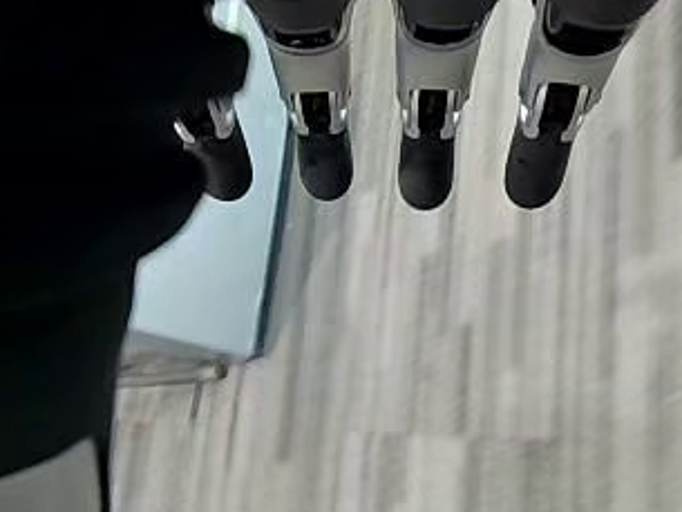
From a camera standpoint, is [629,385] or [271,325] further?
[271,325]

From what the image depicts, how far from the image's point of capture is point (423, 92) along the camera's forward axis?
0.538 feet

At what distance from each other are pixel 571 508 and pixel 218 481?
1.769 feet

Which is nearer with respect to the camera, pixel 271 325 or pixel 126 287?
pixel 126 287

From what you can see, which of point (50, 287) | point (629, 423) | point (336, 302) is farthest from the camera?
point (336, 302)

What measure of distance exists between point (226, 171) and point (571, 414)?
563 mm

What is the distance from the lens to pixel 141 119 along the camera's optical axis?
0.067 meters

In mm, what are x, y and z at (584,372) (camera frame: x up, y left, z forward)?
(-111, -232, 657)

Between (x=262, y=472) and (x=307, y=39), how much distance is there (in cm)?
86.3

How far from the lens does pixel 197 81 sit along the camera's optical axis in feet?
0.233

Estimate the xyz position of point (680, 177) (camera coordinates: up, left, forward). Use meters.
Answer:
(0.070, -0.309, 0.650)

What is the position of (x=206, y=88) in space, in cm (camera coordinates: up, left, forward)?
(1.6, 1.3, 7.3)

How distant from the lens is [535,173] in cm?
16.6

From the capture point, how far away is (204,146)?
159 mm

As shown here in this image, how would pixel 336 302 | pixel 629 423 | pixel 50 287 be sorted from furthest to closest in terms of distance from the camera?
pixel 336 302 > pixel 629 423 > pixel 50 287

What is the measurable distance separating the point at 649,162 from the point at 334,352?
0.429m

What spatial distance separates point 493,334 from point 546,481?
0.542 feet

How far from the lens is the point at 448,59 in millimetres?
150

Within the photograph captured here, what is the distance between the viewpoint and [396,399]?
809 millimetres

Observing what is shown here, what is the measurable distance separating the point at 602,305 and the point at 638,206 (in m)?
0.098

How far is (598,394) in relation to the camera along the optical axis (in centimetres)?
64.1

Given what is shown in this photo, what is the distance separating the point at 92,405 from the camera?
76mm
